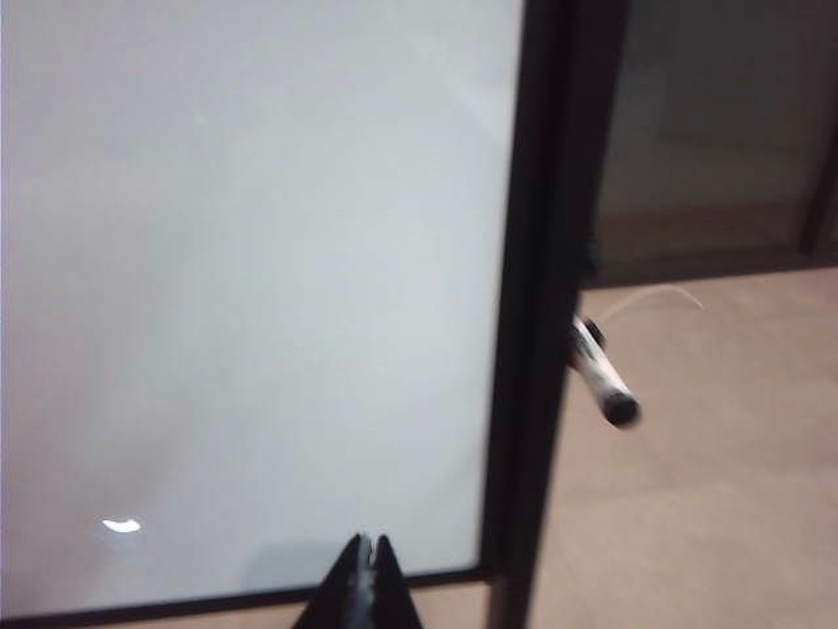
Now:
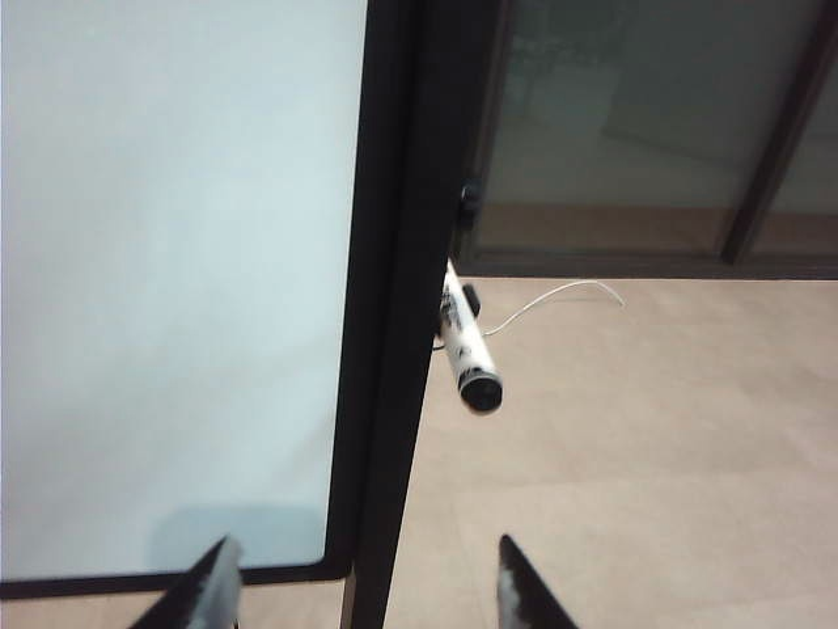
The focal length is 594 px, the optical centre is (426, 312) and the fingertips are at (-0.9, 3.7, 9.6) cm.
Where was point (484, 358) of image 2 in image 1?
[620, 383]
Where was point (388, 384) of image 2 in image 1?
[531, 411]
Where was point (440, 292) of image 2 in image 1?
[567, 328]
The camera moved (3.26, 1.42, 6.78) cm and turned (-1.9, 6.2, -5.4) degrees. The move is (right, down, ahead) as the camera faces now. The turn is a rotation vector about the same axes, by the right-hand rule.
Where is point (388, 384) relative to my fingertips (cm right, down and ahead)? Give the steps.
Match in image 1: (531, 411)
Lens distortion: small
With the camera's turn undone = (531, 411) rotated by (1.9, -6.2, 5.4) degrees = (457, 396)
Parallax in x = 457 − 388 = 69 px
Pixels from centre = 457 − 426 = 31 px
Depth = (focal length × move right − pixels from centre × move ahead) / parallax = (594 × 3.26 − 31 × 6.78) / 69 = (1936.44 − 210.18) / 69 = 1726.26 / 69 = 25.0 cm
Right of the camera = (x − centre x) × depth / focal length = (388 − 426) × 25.0 / 594 = -1.6 cm
Down from the camera = (y − centre y) × depth / focal length = (384 − 312) × 25.0 / 594 = 3.0 cm
From the fingertips = (right, down, depth) − fingertips = (-1.6, 3.0, 25.0) − (-0.9, 3.7, 9.6) = (-0.7, -0.7, 15.4) cm
Would the fingertips close on that exact spot? no
